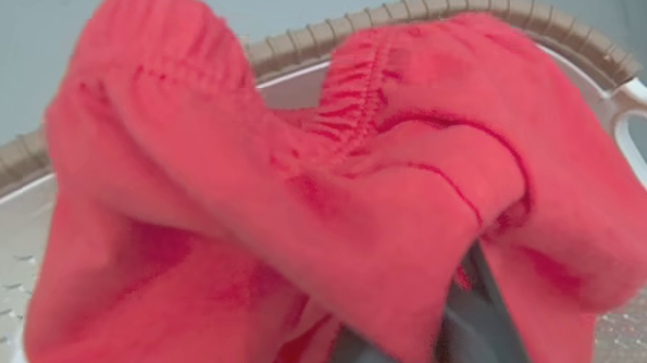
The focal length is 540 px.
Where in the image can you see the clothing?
[233, 246]

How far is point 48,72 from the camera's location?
32.4 cm

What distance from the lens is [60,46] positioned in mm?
328

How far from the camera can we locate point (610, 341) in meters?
0.207

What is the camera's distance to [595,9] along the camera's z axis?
0.352m

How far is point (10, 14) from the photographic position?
1.086 ft

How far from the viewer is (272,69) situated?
17.5 cm

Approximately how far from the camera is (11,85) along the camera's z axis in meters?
0.322
